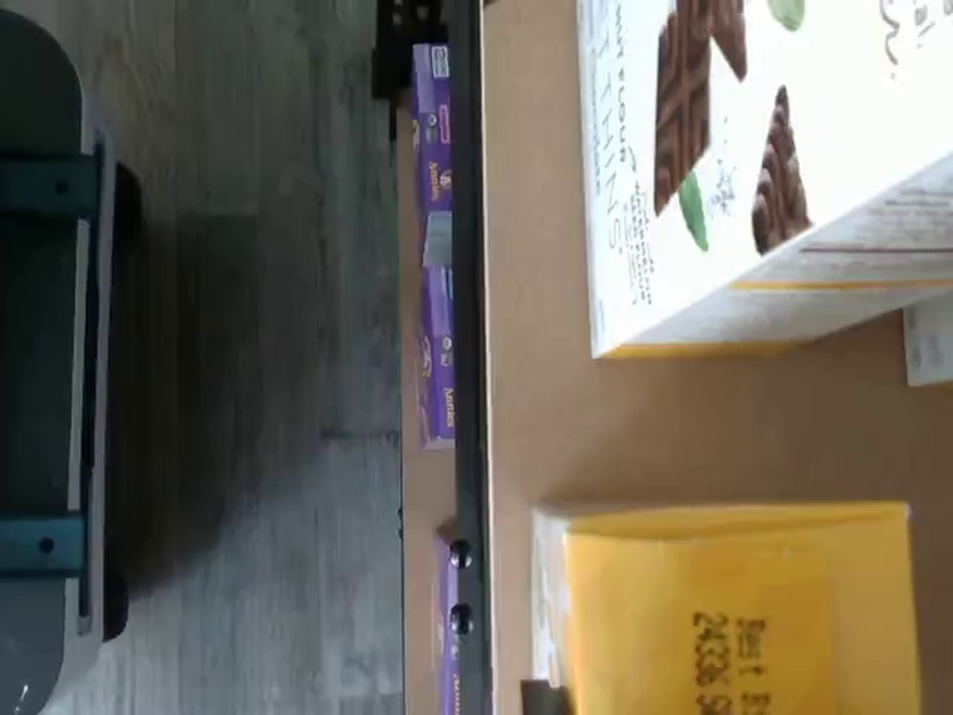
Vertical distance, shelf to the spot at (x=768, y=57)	125 mm
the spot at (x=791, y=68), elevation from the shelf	131 mm
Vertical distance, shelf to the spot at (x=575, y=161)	0 mm
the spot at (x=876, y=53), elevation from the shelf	152 mm
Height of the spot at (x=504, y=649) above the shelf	0 mm
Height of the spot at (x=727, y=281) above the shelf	98 mm
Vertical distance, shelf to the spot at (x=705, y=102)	100 mm
